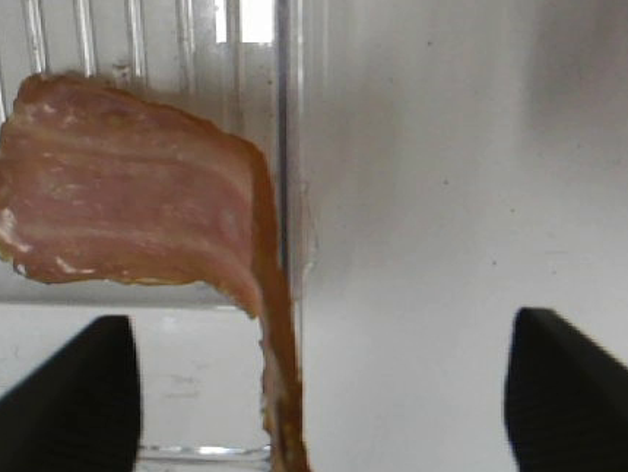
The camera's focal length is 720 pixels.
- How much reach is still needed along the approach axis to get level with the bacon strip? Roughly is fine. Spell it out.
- Five centimetres
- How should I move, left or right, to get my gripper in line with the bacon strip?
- Left
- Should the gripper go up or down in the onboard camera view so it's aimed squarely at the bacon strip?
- Up
